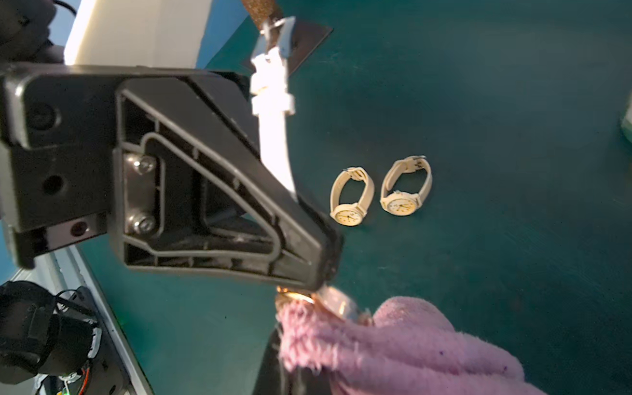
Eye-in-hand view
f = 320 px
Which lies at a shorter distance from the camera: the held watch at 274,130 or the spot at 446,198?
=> the held watch at 274,130
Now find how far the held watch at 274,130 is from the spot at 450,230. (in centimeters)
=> roughly 30.3 centimeters
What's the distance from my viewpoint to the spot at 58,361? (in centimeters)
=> roughly 38.3 centimeters
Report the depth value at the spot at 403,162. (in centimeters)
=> roughly 38.8 centimeters
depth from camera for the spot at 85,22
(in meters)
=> roughly 0.093 meters
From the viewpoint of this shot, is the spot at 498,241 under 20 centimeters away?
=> nope
